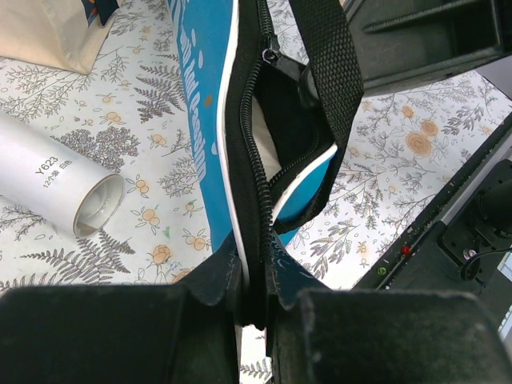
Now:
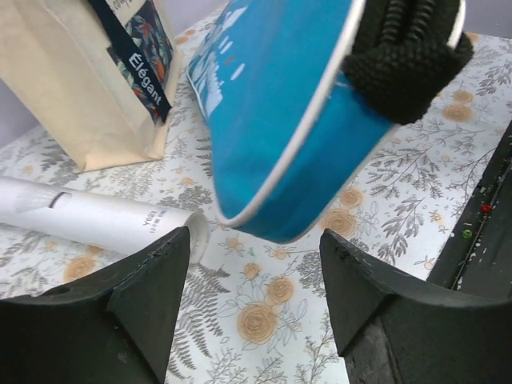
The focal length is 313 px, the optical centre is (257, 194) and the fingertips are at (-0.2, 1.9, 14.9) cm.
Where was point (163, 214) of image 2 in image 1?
[66, 166]
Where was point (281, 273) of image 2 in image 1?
[193, 265]
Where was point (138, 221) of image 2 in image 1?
[30, 164]
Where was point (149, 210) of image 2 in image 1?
[49, 152]
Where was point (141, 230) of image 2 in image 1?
[31, 179]
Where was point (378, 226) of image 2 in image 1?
[307, 242]
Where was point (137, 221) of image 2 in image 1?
[29, 163]
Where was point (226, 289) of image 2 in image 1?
[126, 268]
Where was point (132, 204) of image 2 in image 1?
[29, 135]
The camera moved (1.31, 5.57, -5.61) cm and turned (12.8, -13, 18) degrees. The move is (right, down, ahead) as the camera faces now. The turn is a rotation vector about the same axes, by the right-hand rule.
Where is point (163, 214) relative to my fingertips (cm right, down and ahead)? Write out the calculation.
Match in image 1: (66, 166)
Lens distortion: small
Corrected for the turn = (66, 166) rotated by (-12.8, 13, -18) degrees = (160, 280)
Shift in y = 280 - 214 = 66 px
Pixels from centre = 280 - 194 = 86 px
Depth = (focal length * move down - pixels from centre * move ahead) / shift = (313 * 5.57 - 86 * (-5.61)) / 66 = (1743.41 - (-482.46)) / 66 = 2225.87 / 66 = 33.7 cm
Right of the camera = (x - centre x) * depth / focal length = (163 - 257) * 33.7 / 313 = -10.1 cm
Down from the camera = (y - centre y) * depth / focal length = (214 - 194) * 33.7 / 313 = 2.2 cm
From the fingertips = (right, down, depth) - fingertips = (-10.1, 2.2, 33.7) - (-0.2, 1.9, 14.9) = (-9.9, 0.3, 18.8) cm
Between the fingers? no
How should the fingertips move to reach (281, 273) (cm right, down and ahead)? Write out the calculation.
Match in image 1: (193, 265)
Lens distortion: small
Corrected for the turn = (193, 265) rotated by (-12.8, 13, -18) degrees = (300, 348)
Shift in y = 348 - 273 = 75 px
Pixels from centre = 348 - 194 = 154 px
Depth = (focal length * move down - pixels from centre * move ahead) / shift = (313 * 5.57 - 154 * (-5.61)) / 75 = (1743.41 - (-863.94)) / 75 = 2607.35 / 75 = 34.8 cm
Right of the camera = (x - centre x) * depth / focal length = (281 - 257) * 34.8 / 313 = 2.7 cm
Down from the camera = (y - centre y) * depth / focal length = (273 - 194) * 34.8 / 313 = 8.8 cm
From the fingertips = (right, down, depth) - fingertips = (2.7, 8.8, 34.8) - (-0.2, 1.9, 14.9) = (2.9, 6.9, 19.9) cm
Between the fingers? no
